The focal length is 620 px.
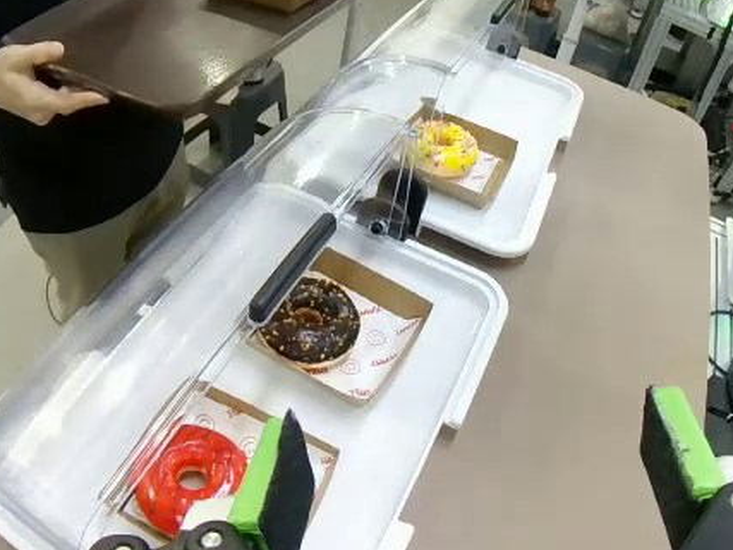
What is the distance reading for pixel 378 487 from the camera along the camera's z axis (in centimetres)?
48.2

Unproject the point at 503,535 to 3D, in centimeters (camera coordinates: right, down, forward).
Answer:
(11.0, 21.8, 47.9)

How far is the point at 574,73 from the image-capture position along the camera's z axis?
39.67 inches

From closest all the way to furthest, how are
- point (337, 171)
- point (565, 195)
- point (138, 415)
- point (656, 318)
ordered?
point (138, 415)
point (337, 171)
point (656, 318)
point (565, 195)

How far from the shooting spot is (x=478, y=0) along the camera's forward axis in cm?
68.5

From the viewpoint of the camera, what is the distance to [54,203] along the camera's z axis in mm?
738

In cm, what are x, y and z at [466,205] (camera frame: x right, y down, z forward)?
(11.6, -8.1, 71.5)

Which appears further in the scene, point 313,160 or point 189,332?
point 313,160

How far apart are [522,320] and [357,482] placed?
0.835ft

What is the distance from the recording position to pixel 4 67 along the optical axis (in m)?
0.463

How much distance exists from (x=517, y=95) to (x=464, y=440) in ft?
1.920

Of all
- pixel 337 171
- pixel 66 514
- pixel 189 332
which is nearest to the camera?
pixel 66 514

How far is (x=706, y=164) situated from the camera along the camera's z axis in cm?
90.0

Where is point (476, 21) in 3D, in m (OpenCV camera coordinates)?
(0.120, -0.283, 0.648)

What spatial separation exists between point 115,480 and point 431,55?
47.5cm

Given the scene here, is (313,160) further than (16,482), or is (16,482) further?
(313,160)

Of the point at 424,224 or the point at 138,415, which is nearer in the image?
the point at 138,415

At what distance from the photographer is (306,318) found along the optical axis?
555 mm

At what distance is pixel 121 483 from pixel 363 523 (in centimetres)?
20.9

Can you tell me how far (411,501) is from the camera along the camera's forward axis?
1.604 feet

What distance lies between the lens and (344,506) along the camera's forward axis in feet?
1.535

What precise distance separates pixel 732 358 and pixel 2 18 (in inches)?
41.46
